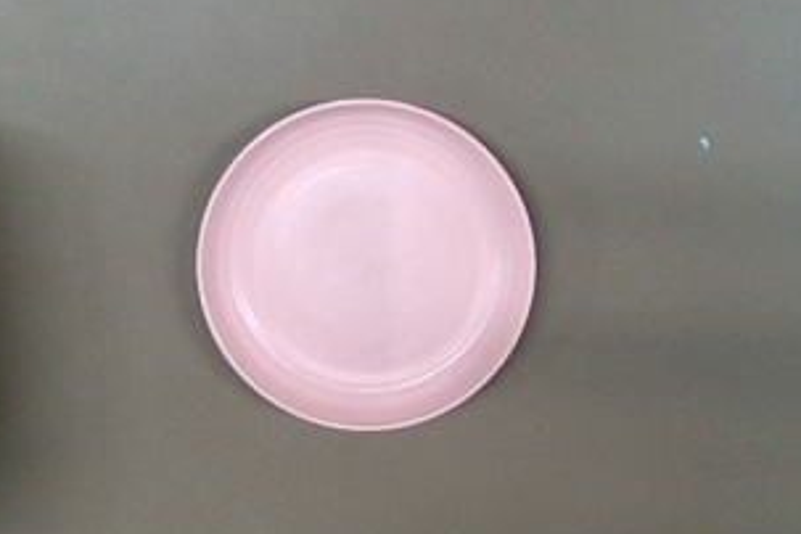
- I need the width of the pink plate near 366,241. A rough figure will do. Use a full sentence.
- The real-world width of the pink plate near 366,241 is close to 20 cm.
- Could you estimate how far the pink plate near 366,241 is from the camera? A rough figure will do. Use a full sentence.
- Seen from the camera, the pink plate near 366,241 lies at a depth of 62 cm.
